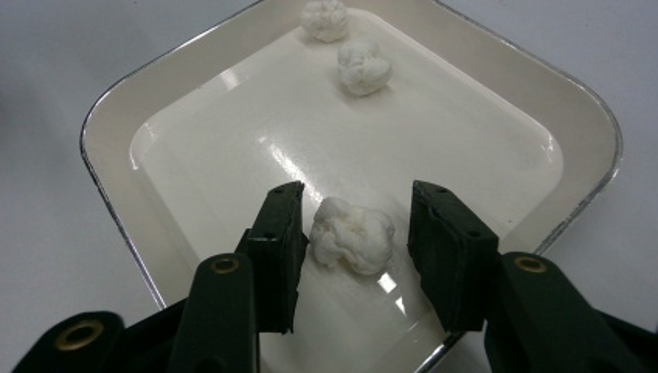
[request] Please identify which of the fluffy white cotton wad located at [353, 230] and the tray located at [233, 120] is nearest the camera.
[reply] The fluffy white cotton wad.
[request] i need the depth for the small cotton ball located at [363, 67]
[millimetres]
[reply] 128 mm.
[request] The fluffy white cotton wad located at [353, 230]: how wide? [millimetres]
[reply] 17 mm.
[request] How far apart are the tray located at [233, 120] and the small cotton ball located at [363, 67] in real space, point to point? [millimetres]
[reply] 59 mm.
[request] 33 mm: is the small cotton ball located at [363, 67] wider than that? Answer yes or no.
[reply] No.
